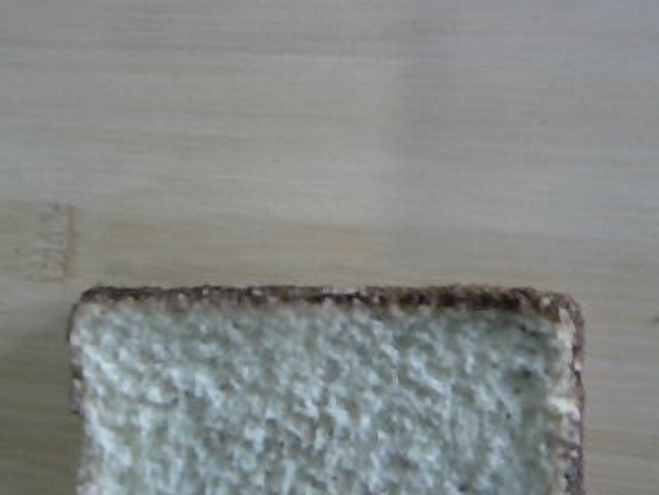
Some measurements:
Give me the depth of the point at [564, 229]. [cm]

18.3 cm

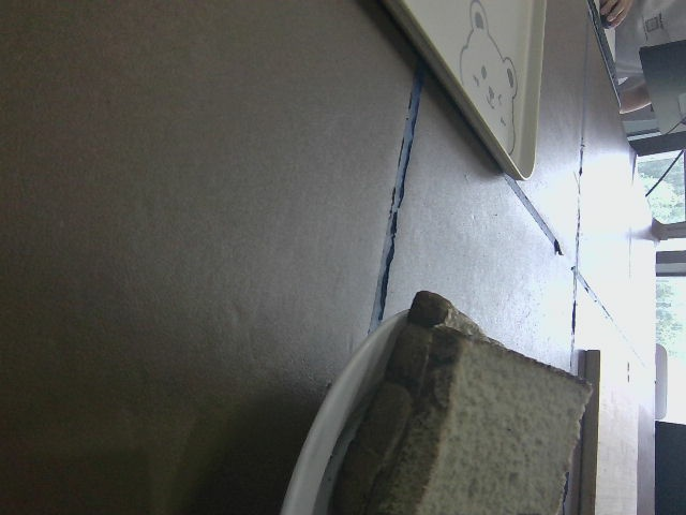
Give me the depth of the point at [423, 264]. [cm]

29.7 cm

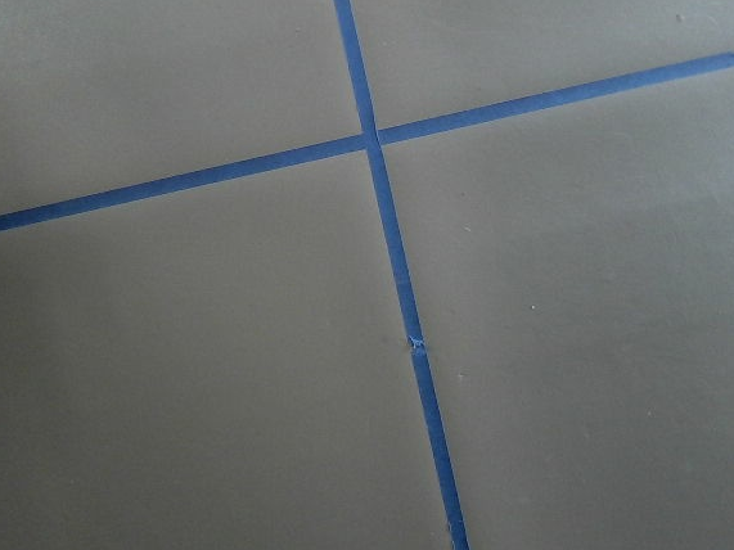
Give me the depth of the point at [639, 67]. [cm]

37.3 cm

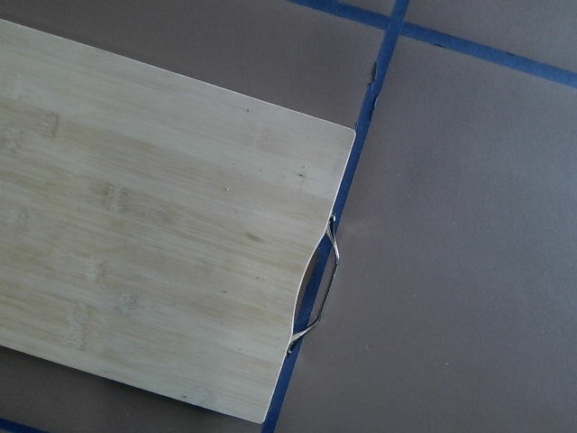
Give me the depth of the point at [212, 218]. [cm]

32.2 cm

